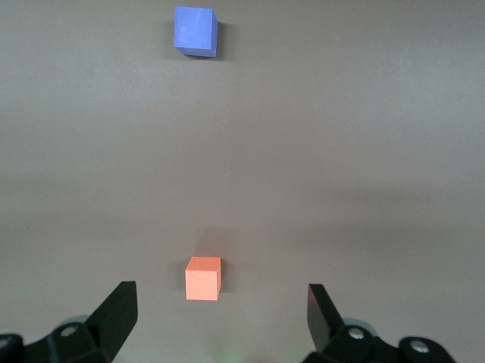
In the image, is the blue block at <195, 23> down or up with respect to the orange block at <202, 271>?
up
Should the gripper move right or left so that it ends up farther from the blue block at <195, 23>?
right
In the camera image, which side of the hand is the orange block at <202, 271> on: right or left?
left
